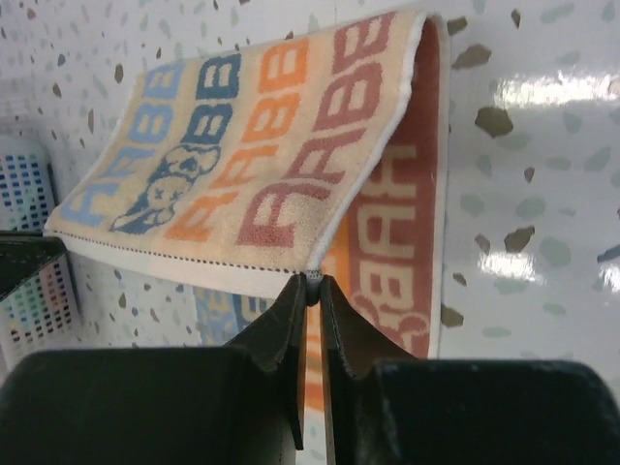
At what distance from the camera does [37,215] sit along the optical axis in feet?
1.585

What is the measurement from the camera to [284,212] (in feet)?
0.542

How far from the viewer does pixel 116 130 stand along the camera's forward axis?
0.317 metres

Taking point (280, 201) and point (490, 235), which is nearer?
point (280, 201)

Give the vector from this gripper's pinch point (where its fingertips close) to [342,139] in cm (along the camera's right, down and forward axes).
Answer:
(1.4, -6.8, 4.3)

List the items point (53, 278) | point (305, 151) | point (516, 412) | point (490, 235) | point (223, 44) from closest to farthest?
point (516, 412) → point (305, 151) → point (490, 235) → point (223, 44) → point (53, 278)

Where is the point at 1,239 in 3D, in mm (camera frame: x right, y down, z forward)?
(-219, 1, 260)

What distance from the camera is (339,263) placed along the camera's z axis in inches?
11.45

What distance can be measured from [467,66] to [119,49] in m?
0.332

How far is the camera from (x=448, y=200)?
0.788 ft

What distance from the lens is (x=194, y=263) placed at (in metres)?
0.185

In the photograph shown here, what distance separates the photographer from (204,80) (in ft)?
0.944

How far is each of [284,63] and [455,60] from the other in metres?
0.107

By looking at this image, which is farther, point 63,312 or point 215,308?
point 63,312

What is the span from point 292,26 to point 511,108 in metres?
0.159

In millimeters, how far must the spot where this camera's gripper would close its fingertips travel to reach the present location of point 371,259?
132

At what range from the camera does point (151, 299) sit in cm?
44.9

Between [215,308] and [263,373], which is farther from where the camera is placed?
[215,308]

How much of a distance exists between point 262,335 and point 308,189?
97mm

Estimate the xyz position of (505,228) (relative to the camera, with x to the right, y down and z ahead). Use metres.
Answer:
(0.112, -0.006, 0.226)

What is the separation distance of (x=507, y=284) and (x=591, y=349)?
0.187ft

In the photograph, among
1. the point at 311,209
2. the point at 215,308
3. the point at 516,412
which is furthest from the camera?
the point at 215,308

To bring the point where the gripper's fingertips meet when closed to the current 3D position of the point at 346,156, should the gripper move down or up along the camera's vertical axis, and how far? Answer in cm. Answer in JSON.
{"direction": "up", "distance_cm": 5.7}

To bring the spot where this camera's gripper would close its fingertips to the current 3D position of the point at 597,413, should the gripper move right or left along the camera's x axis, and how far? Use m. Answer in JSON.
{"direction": "right", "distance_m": 0.024}

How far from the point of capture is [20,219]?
466 millimetres

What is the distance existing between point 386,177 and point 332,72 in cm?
7.6

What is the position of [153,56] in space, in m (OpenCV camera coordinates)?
(-0.152, -0.168, 0.349)
